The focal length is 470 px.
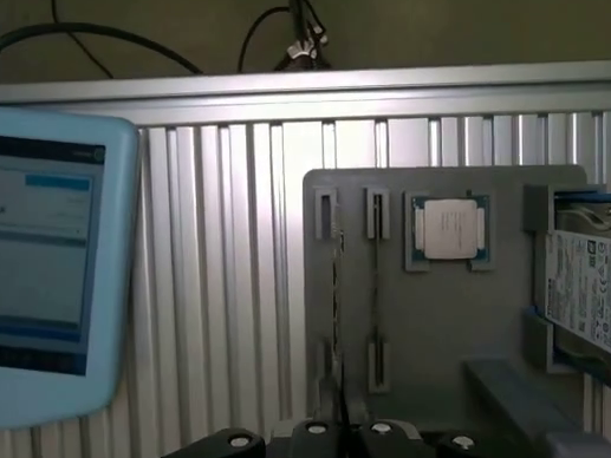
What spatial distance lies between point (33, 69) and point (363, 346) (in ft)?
4.08

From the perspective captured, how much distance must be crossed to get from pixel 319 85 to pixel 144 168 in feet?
0.48

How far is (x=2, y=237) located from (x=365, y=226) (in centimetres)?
26.2

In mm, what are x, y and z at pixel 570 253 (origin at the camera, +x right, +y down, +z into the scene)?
(166, 15, 291)

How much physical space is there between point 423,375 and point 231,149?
0.737 ft

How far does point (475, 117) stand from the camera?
0.35 meters

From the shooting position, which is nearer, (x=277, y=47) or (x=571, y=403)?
(x=571, y=403)

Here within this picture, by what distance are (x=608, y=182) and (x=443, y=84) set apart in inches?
5.64

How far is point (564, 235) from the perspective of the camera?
0.30 m

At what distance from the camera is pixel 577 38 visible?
3.782 feet

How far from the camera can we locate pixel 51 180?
1.066 ft

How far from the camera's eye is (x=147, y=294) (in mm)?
359

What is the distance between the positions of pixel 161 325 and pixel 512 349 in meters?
0.27

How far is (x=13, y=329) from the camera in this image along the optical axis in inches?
12.94

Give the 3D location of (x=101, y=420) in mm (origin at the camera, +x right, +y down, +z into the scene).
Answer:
(-161, 152, 367)

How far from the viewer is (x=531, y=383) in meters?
0.35

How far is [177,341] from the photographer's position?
1.194ft

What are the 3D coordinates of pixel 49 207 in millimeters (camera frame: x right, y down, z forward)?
(-182, -16, 326)

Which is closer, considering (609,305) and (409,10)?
(609,305)

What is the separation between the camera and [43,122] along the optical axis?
0.32 m

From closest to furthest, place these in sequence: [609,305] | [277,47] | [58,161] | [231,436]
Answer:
[231,436]
[609,305]
[58,161]
[277,47]

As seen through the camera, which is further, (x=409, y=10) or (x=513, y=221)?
(x=409, y=10)

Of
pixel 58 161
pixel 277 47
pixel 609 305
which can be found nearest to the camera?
pixel 609 305
